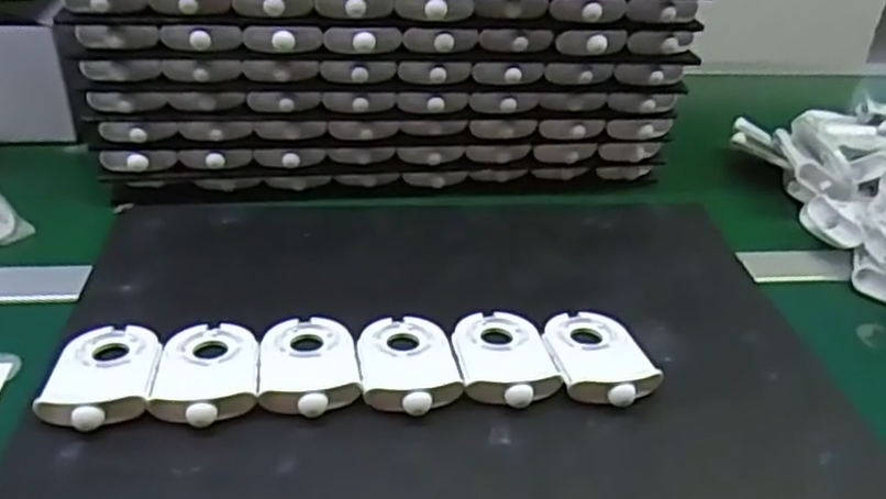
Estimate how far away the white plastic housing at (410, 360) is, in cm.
47.5
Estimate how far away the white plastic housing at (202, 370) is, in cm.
45.7
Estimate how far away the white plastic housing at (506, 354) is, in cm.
48.8
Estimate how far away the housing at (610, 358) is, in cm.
48.8
